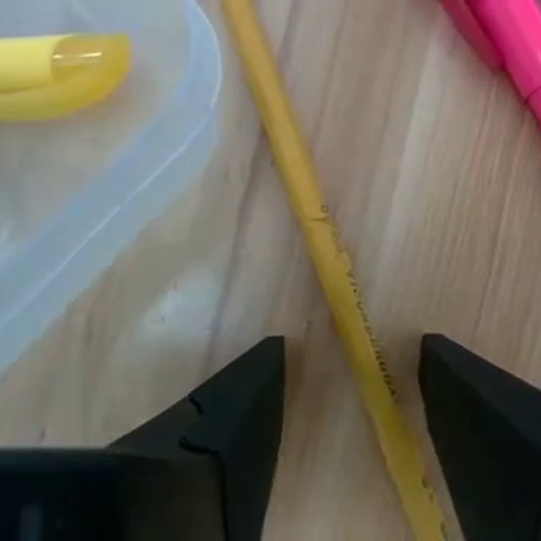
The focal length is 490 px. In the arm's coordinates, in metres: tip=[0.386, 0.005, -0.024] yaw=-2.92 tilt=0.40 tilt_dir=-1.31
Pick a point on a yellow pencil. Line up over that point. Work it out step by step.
Yellow pencil: at (332, 265)
Going straight down, the gripper lands at: (356, 360)
Gap right in the picture ≈ -0.006 m
Gap up in the picture ≈ 0.020 m
Picture right, in the arm's axes = (cos(yaw), sin(yaw)) = (cos(-2.92), sin(-2.92)) = (-0.976, -0.220)
Picture up, in the arm's axes = (-sin(yaw), cos(yaw)) = (0.220, -0.976)
Move = gap right * picture right + gap up * picture up = -0.006 * (-0.976, -0.220) + 0.020 * (0.220, -0.976) = (0.010, -0.018) m
New position = tip + move = (0.386, 0.005) + (0.010, -0.018) = (0.396, -0.013) m
Distance to move = sqrt(0.010^2 + (-0.018)^2) = 0.021 m
Lined up already (within 0.02 m)? 0.021 >= 0.02, so no
